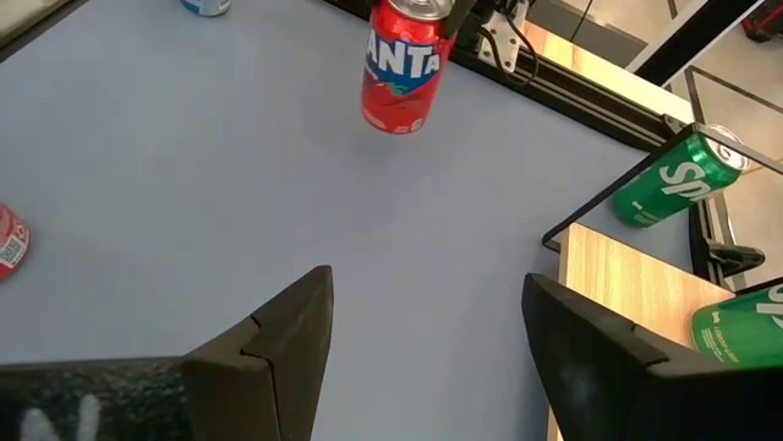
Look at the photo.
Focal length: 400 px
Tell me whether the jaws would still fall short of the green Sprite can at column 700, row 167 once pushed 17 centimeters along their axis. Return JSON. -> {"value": true}
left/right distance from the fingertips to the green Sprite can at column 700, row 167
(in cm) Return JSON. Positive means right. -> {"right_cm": 28}
